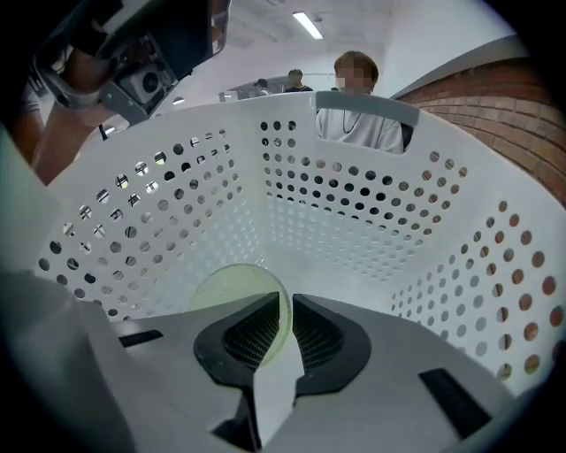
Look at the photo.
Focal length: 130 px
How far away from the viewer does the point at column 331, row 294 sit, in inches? 8.1 in, roughly.
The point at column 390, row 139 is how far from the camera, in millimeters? About 485 mm from the camera.
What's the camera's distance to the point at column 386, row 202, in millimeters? The depth is 109 mm.
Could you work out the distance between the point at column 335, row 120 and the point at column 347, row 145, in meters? It's about 0.828 m.
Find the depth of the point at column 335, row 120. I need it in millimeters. It's about 645 mm away.
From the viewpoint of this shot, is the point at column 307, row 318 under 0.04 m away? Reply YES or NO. NO
